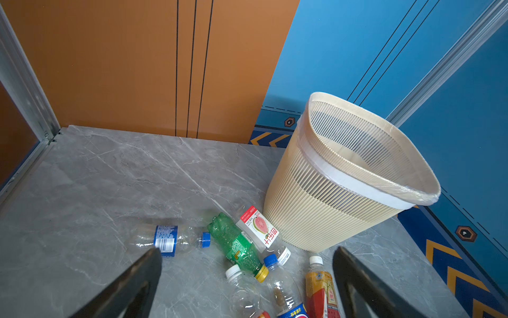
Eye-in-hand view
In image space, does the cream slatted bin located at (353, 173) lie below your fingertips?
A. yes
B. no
B
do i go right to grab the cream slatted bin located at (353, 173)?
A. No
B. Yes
B
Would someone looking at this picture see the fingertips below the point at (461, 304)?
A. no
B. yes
A
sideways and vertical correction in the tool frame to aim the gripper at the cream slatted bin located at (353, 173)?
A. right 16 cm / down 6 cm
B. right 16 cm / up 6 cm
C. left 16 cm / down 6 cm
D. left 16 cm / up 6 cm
A
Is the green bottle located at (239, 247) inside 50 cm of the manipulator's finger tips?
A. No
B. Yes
B
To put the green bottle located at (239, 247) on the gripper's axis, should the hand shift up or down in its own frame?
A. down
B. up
A
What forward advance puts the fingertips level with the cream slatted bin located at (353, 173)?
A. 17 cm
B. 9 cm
A
